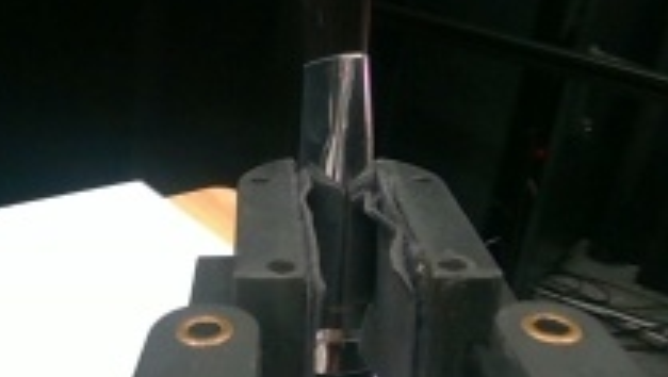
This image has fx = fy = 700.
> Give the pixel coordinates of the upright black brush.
(334, 94)
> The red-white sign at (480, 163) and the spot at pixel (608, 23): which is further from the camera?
I can't tell, because I don't see any red-white sign.
